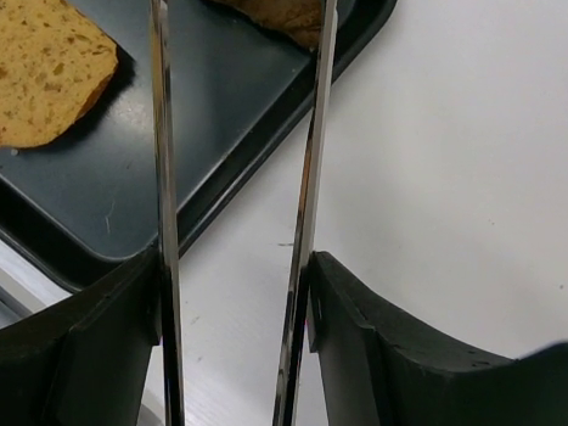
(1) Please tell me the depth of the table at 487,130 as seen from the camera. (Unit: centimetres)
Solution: 27.5
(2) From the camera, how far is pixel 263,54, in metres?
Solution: 0.254
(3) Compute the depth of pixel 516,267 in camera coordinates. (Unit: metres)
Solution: 0.286
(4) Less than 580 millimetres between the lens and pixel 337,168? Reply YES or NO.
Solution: YES
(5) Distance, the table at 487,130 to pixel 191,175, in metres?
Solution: 0.168
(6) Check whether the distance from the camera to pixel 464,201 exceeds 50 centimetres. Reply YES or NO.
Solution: NO
